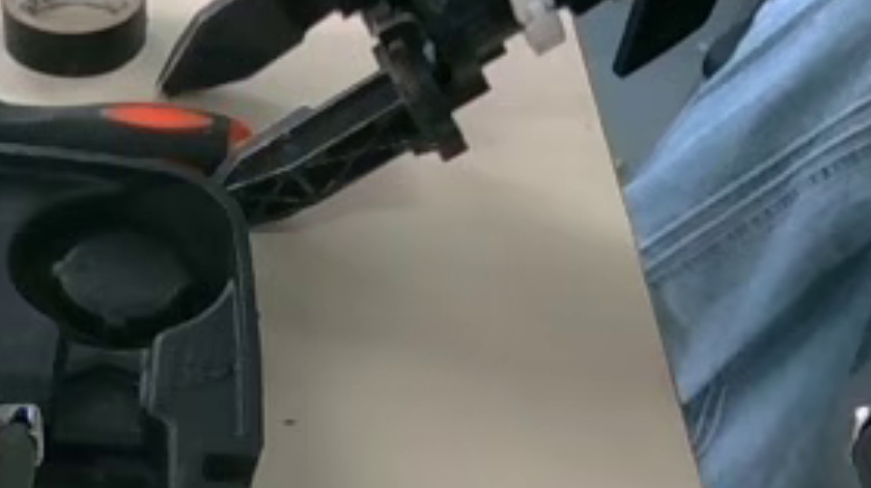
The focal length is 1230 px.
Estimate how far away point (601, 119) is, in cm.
43.2
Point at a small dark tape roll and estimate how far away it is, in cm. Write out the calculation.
Position in the image: (79, 23)
Opposite edges: (4, 17), (147, 17)
Apparent size = 147 - 4 = 143 px
Real size ≈ 4.8 cm
Distance from the camera = focal length × real size / apparent size = 1230 × 4.8 / 143 = 41.3 cm
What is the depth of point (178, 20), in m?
0.444
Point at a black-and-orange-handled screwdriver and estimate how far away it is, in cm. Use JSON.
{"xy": [135, 132], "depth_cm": 36.1}
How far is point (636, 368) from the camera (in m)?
0.349
